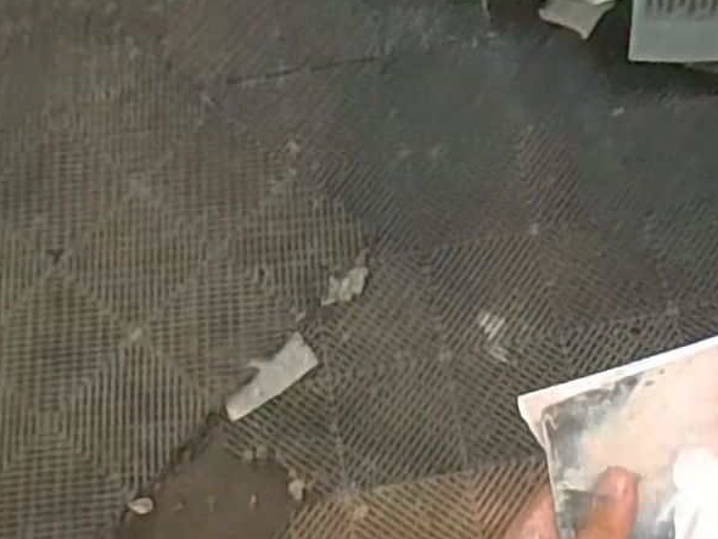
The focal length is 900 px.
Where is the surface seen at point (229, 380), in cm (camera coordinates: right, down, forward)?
(-21.4, 19.3, 155.7)

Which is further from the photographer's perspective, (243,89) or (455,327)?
(243,89)

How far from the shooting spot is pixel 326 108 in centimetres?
175.9

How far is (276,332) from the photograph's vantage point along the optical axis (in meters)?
1.58

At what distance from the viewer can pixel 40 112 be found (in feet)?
5.88

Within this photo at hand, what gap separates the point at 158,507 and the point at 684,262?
38.85 inches

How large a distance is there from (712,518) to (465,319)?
3.872 ft

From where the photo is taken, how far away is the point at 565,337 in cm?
152.2

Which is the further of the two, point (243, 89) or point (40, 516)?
point (243, 89)

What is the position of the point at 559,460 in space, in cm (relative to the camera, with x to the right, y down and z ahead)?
(9.5, 9.0, 40.7)

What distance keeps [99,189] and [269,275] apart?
1.168 feet

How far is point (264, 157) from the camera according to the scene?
5.674 ft

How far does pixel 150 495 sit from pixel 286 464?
0.721 feet

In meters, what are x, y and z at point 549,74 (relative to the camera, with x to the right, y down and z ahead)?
(0.366, -0.365, 1.719)

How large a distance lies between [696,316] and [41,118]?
4.070 feet

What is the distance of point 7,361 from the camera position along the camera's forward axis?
1.62 meters

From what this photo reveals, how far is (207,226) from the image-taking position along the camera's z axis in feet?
5.52

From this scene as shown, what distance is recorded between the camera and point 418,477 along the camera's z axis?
145.7 cm

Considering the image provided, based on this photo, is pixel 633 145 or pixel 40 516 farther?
pixel 633 145

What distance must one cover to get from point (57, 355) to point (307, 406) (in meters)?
0.44

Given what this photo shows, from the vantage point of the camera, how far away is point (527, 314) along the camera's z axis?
154.4 centimetres
